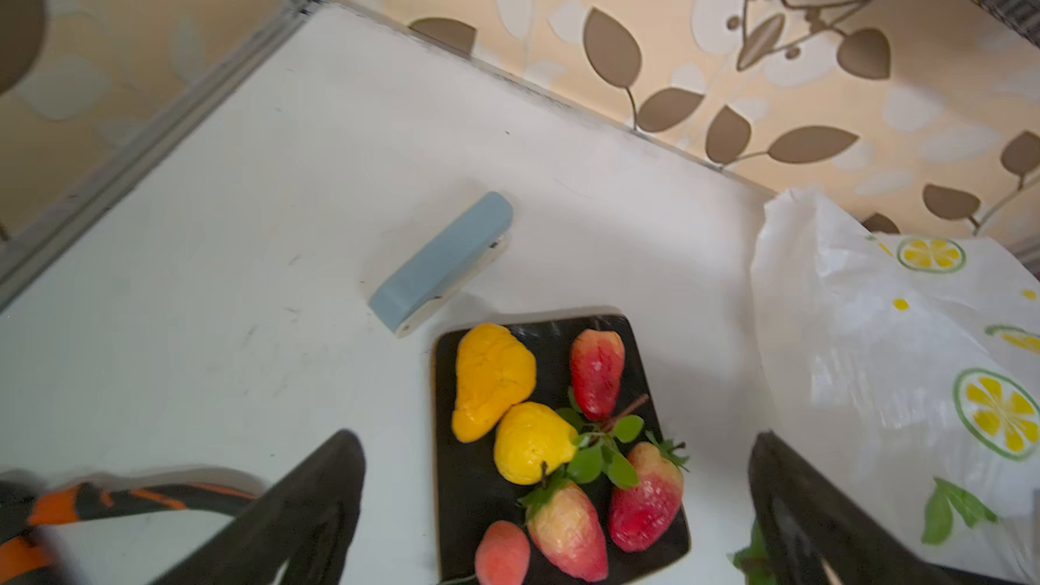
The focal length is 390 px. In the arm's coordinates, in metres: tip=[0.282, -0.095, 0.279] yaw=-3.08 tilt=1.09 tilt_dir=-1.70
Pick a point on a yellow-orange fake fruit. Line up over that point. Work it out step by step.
Yellow-orange fake fruit: at (495, 365)
Going straight down, the gripper lands at: (436, 499)
Error right in the image: about 0.026 m
Error up in the image: about 0.080 m
Image right, in the arm's axes = (cos(yaw), sin(yaw)) = (cos(-3.08), sin(-3.08)) = (-0.998, -0.062)
Image up, in the arm's axes = (-sin(yaw), cos(yaw)) = (0.062, -0.998)
Move = error right * image right + error up * image up = 0.026 * (-0.998, -0.062) + 0.080 * (0.062, -0.998) = (-0.021, -0.081) m
New position = tip + move = (0.282, -0.095) + (-0.021, -0.081) = (0.261, -0.176) m
Length of the move = sqrt((-0.021)^2 + (-0.081)^2) = 0.084 m
Already lined up (within 0.02 m)? 0.084 >= 0.02, so no
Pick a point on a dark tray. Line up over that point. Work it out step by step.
Dark tray: at (475, 499)
Going straight down, the gripper lands at: (436, 499)
Error right in the image: about 0.029 m
Error up in the image: about 0.000 m
Image right, in the arm's axes = (cos(yaw), sin(yaw)) = (cos(-3.08), sin(-3.08)) = (-0.998, -0.062)
Image up, in the arm's axes = (-sin(yaw), cos(yaw)) = (0.062, -0.998)
Move = error right * image right + error up * image up = 0.029 * (-0.998, -0.062) + 0.000 * (0.062, -0.998) = (-0.029, -0.002) m
New position = tip + move = (0.282, -0.095) + (-0.029, -0.002) = (0.253, -0.097) m
Length of the move = sqrt((-0.029)^2 + (-0.002)^2) = 0.029 m
Already lined up (within 0.02 m)? 0.029 >= 0.02, so no
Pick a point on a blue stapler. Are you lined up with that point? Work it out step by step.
Blue stapler: at (472, 241)
Going straight down, the gripper lands at: (436, 499)
Error right in the image: about -0.003 m
Error up in the image: about 0.185 m
Image right, in the arm's axes = (cos(yaw), sin(yaw)) = (cos(-3.08), sin(-3.08)) = (-0.998, -0.062)
Image up, in the arm's axes = (-sin(yaw), cos(yaw)) = (0.062, -0.998)
Move = error right * image right + error up * image up = -0.003 * (-0.998, -0.062) + 0.185 * (0.062, -0.998) = (0.014, -0.184) m
New position = tip + move = (0.282, -0.095) + (0.014, -0.184) = (0.296, -0.279) m
Length of the move = sqrt(0.014^2 + (-0.184)^2) = 0.185 m
Lined up (within 0.02 m)? 0.185 >= 0.02, so no
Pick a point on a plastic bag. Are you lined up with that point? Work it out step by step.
Plastic bag: at (941, 384)
Going straight down, the gripper lands at: (436, 499)
Error right in the image: about 0.385 m
Error up in the image: about 0.071 m
Image right, in the arm's axes = (cos(yaw), sin(yaw)) = (cos(-3.08), sin(-3.08)) = (-0.998, -0.062)
Image up, in the arm's axes = (-sin(yaw), cos(yaw)) = (0.062, -0.998)
Move = error right * image right + error up * image up = 0.385 * (-0.998, -0.062) + 0.071 * (0.062, -0.998) = (-0.380, -0.095) m
New position = tip + move = (0.282, -0.095) + (-0.380, -0.095) = (-0.098, -0.190) m
Length of the move = sqrt((-0.380)^2 + (-0.095)^2) = 0.392 m
Lined up (within 0.02 m)? 0.392 >= 0.02, so no
